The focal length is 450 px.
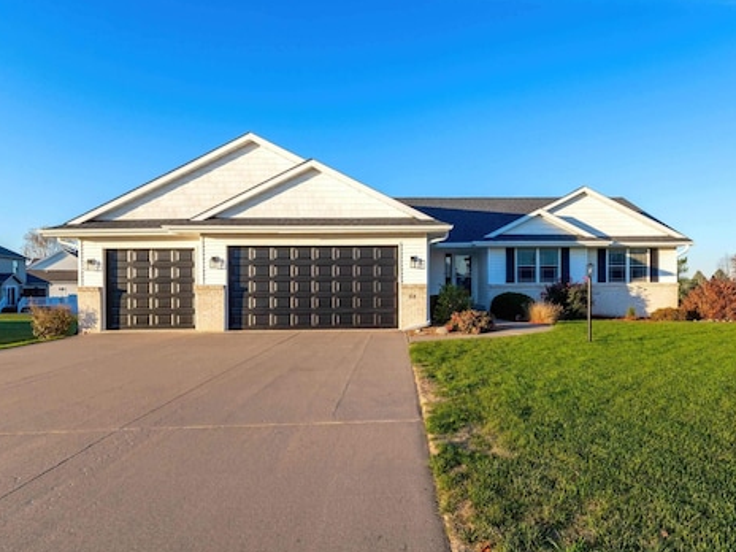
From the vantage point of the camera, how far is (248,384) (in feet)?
24.4

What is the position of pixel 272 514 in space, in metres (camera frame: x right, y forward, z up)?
(-0.67, 3.36, -1.72)

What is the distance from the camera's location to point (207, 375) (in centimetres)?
827

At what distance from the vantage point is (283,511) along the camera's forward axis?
3.39 m

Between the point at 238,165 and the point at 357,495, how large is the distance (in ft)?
49.7

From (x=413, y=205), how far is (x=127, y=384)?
1678 centimetres

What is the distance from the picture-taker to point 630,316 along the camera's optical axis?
16670 millimetres

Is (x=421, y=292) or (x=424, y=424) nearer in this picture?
(x=424, y=424)

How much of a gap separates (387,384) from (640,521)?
14.9 feet

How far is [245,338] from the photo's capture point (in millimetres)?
12963

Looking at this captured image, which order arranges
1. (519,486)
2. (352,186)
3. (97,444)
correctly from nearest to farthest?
(519,486) < (97,444) < (352,186)

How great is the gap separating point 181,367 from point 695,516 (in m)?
8.55

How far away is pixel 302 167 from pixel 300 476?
40.3 feet

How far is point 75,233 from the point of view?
15.4 meters

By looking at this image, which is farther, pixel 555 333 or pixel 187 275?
pixel 187 275

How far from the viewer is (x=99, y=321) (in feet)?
50.6

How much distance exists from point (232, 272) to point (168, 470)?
36.0ft

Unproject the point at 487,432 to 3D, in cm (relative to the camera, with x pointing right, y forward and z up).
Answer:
(128, 464, -164)

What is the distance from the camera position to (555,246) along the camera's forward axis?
17.7 m

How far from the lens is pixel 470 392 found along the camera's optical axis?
625 cm

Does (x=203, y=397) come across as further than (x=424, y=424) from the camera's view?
Yes

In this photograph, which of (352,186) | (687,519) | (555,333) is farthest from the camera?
(352,186)

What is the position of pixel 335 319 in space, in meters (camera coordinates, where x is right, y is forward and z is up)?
(-0.96, 14.32, -1.36)
